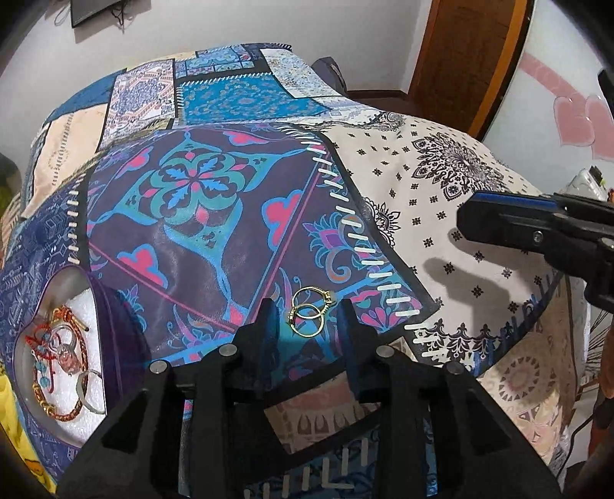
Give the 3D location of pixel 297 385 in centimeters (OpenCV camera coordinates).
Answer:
(-0.5, 6.7, 10.0)

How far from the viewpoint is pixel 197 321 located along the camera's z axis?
4.38 inches

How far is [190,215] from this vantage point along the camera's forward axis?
0.12 m

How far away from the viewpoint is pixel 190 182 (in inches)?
5.33

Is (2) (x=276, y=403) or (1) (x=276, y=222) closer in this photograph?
(2) (x=276, y=403)

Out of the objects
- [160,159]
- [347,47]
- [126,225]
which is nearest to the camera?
[126,225]

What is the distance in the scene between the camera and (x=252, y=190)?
0.458ft

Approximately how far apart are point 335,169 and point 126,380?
0.18 meters

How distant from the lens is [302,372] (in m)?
0.10

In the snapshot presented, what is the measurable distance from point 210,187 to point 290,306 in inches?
3.40

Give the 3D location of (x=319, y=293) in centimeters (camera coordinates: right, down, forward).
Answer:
(0.6, 2.6, 13.2)

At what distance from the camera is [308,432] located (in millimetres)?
84

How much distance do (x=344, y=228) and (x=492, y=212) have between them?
0.09 meters

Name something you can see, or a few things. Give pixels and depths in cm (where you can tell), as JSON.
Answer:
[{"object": "braided red bracelet", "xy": [58, 369]}, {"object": "round purple jewelry box", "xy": [111, 346]}, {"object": "patchwork bedspread", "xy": [441, 200], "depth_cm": 14.9}]

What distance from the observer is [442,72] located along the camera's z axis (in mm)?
1187

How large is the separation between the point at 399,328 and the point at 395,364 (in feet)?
0.19

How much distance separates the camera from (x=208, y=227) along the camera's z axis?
0.415 feet

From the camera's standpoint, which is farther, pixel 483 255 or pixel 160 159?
pixel 160 159
